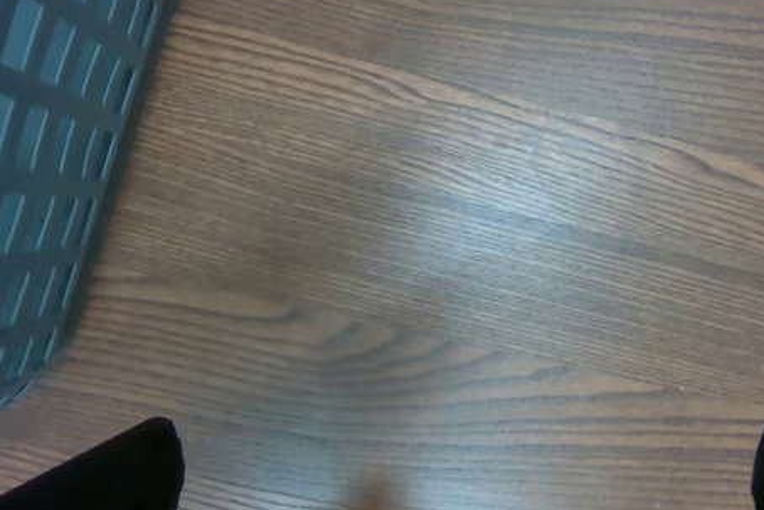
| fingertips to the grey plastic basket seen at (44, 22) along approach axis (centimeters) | 14.8 |
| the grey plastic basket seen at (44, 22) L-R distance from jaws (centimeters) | left: 15.4 |
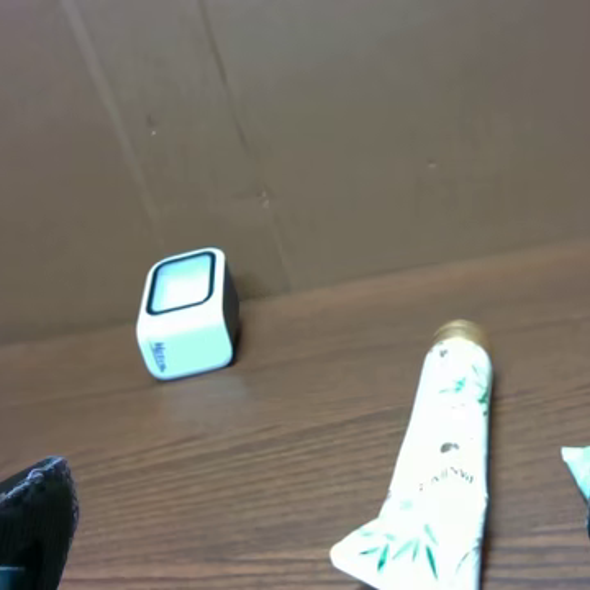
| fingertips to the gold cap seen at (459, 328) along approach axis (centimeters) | 28.1 |
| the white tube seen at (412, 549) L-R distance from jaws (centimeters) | right: 4.0 |
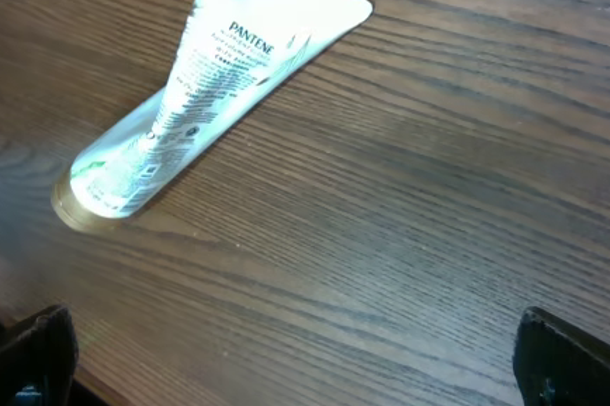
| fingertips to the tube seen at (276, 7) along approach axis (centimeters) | 13.0 |
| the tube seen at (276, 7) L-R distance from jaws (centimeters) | left: 0.8 |
